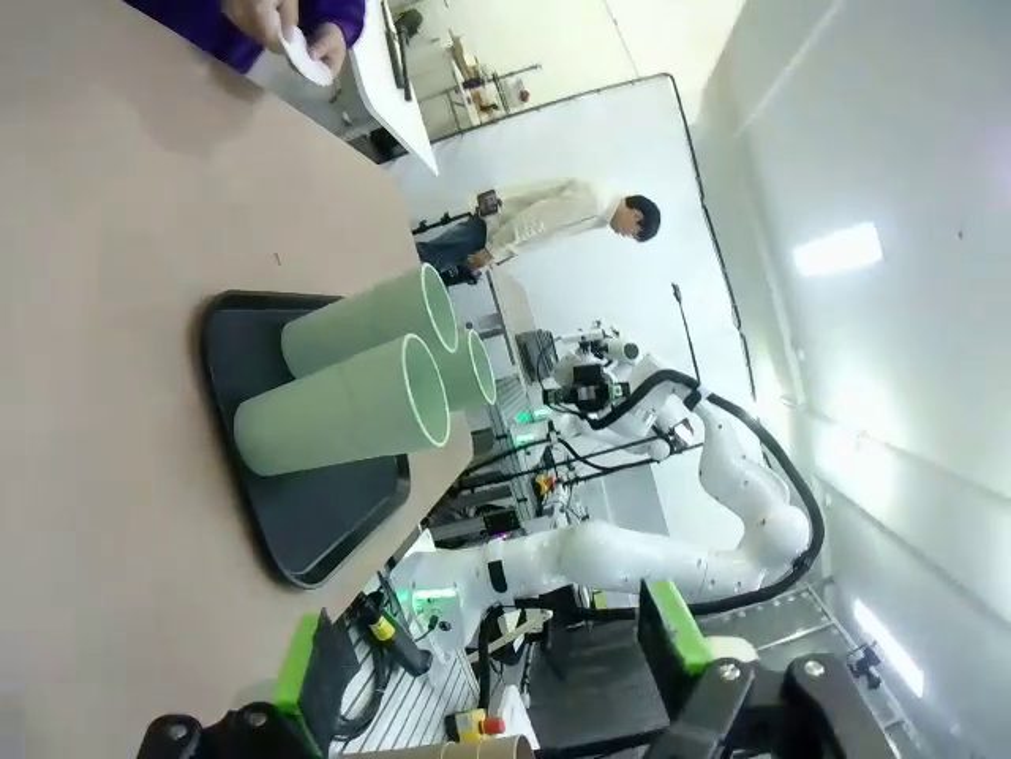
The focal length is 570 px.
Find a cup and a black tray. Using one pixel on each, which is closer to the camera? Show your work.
Cup: pixel (373, 404), depth: about 38.3 cm
Black tray: pixel (310, 517), depth: about 49.3 cm
Depths: 38.3 < 49.3
Answer: cup
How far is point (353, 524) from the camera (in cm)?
57.9
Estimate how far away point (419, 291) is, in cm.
47.8
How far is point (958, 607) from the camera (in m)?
2.244
